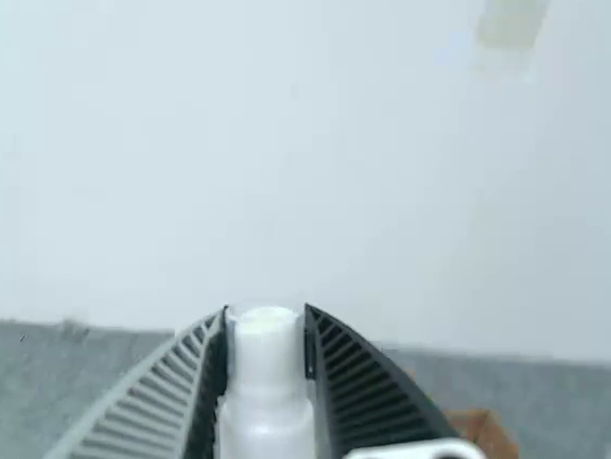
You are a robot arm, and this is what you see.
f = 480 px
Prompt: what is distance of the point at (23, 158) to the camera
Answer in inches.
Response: 21.3 in

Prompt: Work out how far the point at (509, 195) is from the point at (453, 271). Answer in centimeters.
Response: 11.4 cm

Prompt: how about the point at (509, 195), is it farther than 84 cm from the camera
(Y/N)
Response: N

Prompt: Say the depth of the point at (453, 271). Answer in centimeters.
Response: 59.4 cm

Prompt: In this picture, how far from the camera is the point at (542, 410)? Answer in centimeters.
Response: 56.9 cm

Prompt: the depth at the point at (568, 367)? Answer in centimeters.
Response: 63.4 cm

